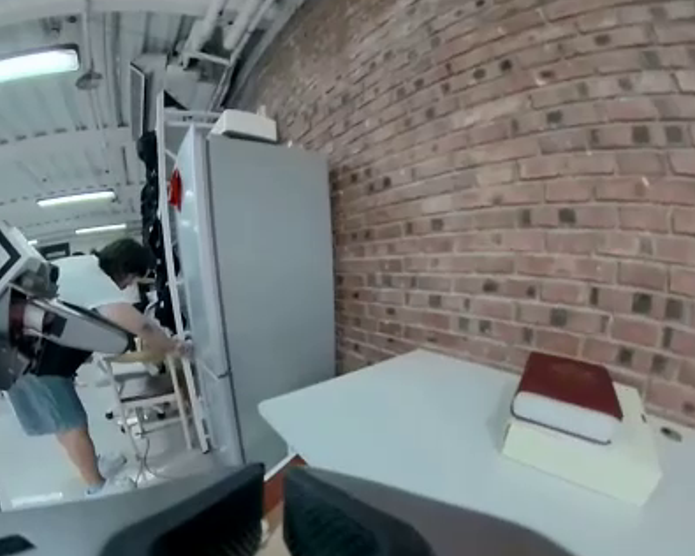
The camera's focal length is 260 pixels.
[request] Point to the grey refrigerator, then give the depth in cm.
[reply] column 268, row 261, 92.3 centimetres
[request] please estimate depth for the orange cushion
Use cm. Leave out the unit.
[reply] not in this picture
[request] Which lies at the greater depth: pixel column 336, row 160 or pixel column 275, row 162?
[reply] pixel column 336, row 160
